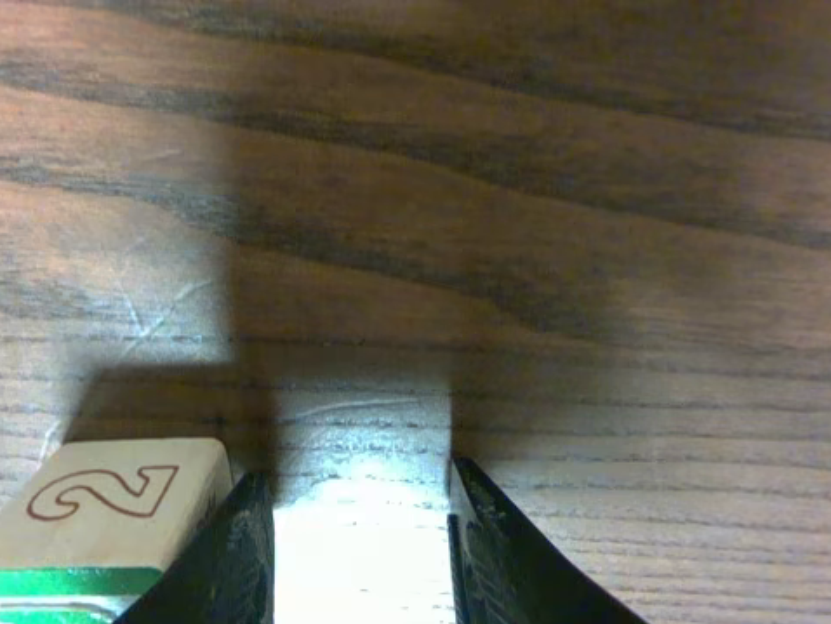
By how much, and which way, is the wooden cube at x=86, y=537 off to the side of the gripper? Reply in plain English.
Approximately 1.3 inches left.

